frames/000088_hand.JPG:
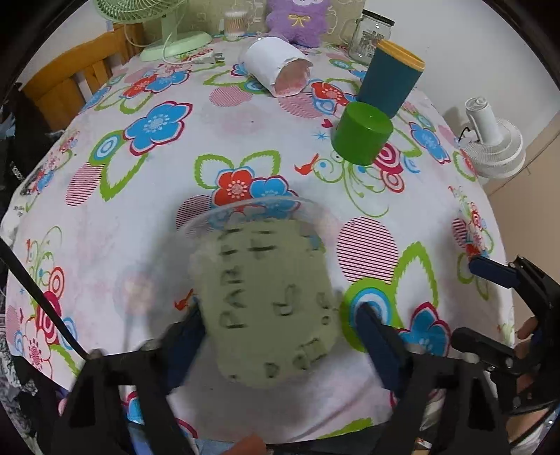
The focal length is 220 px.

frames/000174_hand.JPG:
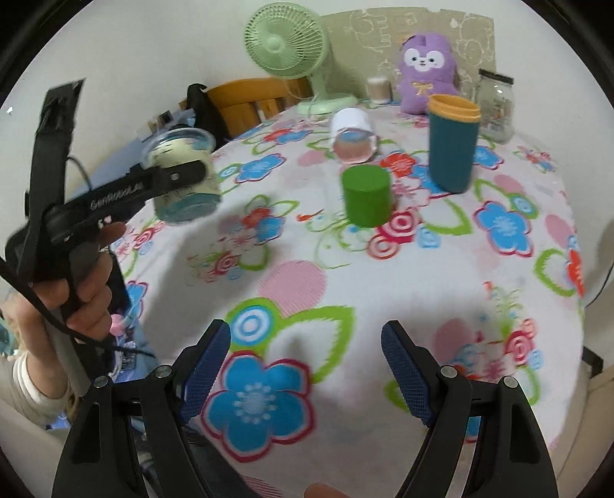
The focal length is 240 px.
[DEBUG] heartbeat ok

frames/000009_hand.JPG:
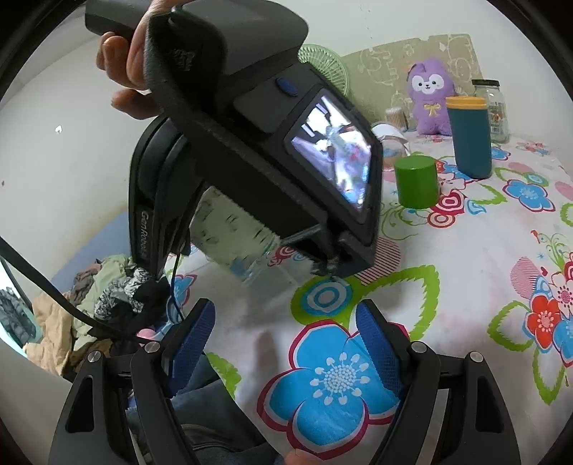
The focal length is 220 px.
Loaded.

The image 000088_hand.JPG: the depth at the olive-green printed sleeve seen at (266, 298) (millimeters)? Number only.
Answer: 89
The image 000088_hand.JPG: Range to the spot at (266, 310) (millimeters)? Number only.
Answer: 89
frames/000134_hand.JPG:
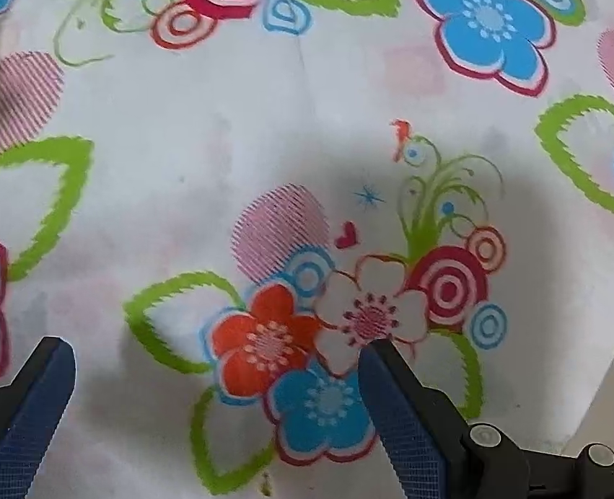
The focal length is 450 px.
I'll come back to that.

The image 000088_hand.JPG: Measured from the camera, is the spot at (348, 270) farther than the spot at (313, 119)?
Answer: no
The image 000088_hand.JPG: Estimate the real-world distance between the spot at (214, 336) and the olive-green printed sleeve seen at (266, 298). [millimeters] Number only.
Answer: 29
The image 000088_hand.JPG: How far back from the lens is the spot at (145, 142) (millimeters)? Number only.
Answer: 174
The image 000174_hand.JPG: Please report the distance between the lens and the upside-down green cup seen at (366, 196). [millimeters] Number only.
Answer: 203
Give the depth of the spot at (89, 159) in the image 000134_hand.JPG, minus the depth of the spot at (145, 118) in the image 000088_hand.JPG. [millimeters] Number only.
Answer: -30
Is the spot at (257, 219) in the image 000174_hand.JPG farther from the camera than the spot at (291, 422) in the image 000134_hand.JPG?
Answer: yes
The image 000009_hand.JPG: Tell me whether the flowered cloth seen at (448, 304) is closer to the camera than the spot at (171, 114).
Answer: no
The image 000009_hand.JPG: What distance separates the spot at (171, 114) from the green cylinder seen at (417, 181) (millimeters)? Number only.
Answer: 219
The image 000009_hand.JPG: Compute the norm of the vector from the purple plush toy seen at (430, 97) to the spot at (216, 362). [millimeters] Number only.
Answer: 638
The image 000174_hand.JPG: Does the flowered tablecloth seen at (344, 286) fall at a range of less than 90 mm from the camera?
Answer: no
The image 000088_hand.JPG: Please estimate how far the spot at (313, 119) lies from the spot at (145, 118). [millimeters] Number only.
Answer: 202
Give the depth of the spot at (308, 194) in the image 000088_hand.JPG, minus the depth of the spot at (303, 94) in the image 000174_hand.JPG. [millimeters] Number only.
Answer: -456
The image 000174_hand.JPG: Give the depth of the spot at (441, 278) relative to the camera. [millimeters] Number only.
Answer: 176
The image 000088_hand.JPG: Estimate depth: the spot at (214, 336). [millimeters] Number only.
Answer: 86
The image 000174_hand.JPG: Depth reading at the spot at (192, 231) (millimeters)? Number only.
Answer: 304
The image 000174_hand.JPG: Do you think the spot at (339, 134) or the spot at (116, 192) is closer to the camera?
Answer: spot at (116, 192)
